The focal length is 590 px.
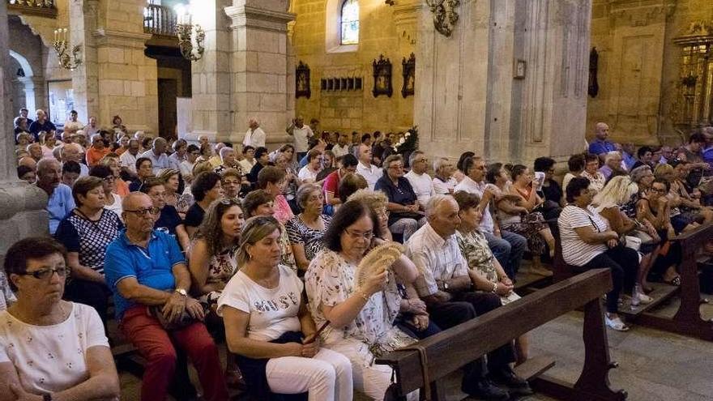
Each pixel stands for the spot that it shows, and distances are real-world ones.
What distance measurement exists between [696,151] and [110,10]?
11582 millimetres

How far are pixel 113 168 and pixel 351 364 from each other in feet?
12.8

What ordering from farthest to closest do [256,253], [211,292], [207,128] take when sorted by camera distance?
[207,128] > [211,292] > [256,253]

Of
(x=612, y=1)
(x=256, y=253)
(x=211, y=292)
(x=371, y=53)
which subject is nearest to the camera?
(x=256, y=253)

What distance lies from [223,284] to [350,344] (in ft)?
3.32

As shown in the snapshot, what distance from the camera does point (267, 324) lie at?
2762mm

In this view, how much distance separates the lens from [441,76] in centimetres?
799

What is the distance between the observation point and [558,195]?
684 centimetres

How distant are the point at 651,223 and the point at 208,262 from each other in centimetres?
437

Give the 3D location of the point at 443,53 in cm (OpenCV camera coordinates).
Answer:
(117, -199, 791)

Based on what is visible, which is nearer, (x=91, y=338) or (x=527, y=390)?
(x=91, y=338)

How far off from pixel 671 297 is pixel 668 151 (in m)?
4.57

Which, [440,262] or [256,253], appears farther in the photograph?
[440,262]

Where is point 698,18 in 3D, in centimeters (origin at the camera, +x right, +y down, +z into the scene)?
(641, -342, 1101)

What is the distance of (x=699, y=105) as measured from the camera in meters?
11.0

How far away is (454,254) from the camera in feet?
12.2

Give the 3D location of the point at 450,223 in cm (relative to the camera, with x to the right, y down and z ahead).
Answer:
(57, 14, 356)

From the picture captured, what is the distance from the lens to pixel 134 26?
13086mm

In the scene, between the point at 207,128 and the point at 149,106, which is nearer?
the point at 207,128

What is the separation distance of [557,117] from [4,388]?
23.3ft

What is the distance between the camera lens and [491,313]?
287cm

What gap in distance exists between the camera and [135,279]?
121 inches

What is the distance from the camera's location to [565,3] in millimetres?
7645
